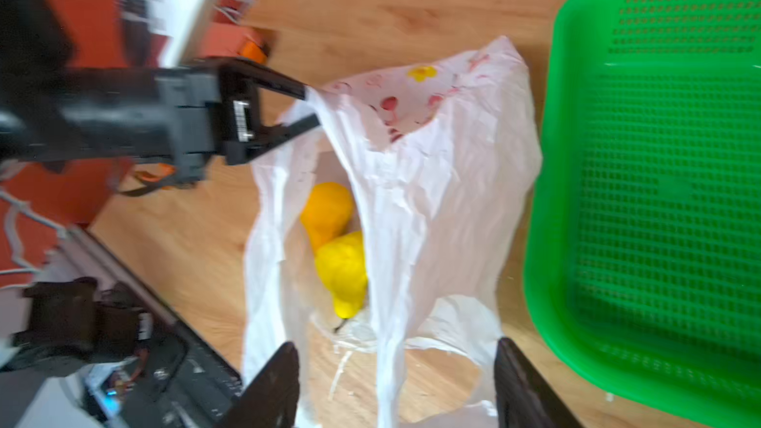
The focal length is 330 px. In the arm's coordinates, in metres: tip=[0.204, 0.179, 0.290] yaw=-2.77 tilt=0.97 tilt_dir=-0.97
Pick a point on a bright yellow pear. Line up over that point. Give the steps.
Bright yellow pear: pixel (341, 276)
Going straight down, the gripper lands at: (484, 354)
Gap right in the image: about -0.134 m
Gap up in the image: about 0.066 m
Image right, in the arm's axes = (cos(yaw), sin(yaw)) = (cos(-2.77), sin(-2.77)) = (-0.932, -0.363)
Image up, in the arm's axes = (-sin(yaw), cos(yaw)) = (0.363, -0.932)
Move = gap right * image right + gap up * image up = -0.134 * (-0.932, -0.363) + 0.066 * (0.363, -0.932) = (0.149, -0.013) m
Goal = tip + move = (0.204, 0.179) + (0.149, -0.013) = (0.353, 0.166) m
Distance to move = sqrt(0.149^2 + (-0.013)^2) = 0.150 m
Lined up before the move (within 0.02 m)? 0.150 >= 0.02, so no
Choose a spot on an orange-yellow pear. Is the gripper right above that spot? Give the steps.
Orange-yellow pear: pixel (326, 209)
Going straight down, the gripper lands at: (484, 354)
Gap right in the image: about -0.167 m
Gap up in the image: about 0.144 m
Image right, in the arm's axes = (cos(yaw), sin(yaw)) = (cos(-2.77), sin(-2.77)) = (-0.932, -0.363)
Image up, in the arm's axes = (-sin(yaw), cos(yaw)) = (0.363, -0.932)
Move = gap right * image right + gap up * image up = -0.167 * (-0.932, -0.363) + 0.144 * (0.363, -0.932) = (0.208, -0.074) m
Goal = tip + move = (0.204, 0.179) + (0.208, -0.074) = (0.412, 0.105) m
Distance to move = sqrt(0.208^2 + (-0.074)^2) = 0.221 m
Lined up (within 0.02 m)? 0.221 >= 0.02, so no
